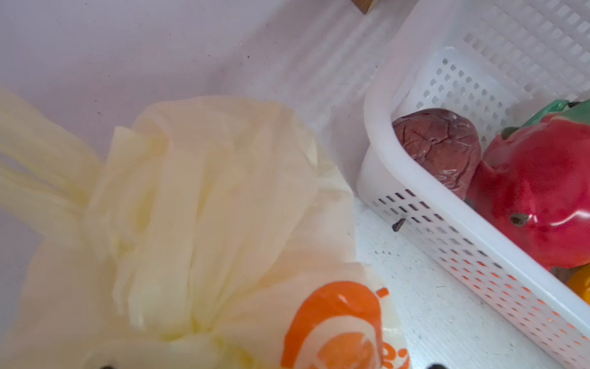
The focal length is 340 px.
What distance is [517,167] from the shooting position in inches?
9.07

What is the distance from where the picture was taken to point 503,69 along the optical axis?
348 millimetres

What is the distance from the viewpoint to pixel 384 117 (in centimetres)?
17.2

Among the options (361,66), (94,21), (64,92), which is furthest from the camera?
(361,66)

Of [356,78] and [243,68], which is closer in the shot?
[243,68]

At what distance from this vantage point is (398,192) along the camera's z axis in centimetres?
20.8

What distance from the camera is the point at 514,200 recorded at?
21.8cm

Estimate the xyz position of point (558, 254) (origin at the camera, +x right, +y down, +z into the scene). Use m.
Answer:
(0.163, 0.041, 0.220)

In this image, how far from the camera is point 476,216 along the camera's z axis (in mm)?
171

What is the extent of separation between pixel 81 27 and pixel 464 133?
294 mm

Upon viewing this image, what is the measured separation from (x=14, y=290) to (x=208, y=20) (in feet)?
0.78

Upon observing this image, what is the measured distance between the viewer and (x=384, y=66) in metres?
0.19

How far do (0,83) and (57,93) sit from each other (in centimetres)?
3.6

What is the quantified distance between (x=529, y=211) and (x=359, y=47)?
196 mm

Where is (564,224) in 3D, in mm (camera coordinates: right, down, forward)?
(159, 22, 210)

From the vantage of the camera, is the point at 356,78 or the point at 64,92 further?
the point at 356,78

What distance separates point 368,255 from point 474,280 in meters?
0.07

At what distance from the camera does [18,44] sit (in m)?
0.24

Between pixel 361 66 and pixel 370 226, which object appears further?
pixel 361 66

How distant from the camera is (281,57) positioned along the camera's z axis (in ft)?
0.98

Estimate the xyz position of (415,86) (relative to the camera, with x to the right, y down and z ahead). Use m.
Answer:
(0.112, -0.085, 0.328)

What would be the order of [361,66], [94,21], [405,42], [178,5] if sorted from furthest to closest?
1. [361,66]
2. [178,5]
3. [94,21]
4. [405,42]

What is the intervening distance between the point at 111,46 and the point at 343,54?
0.654 ft
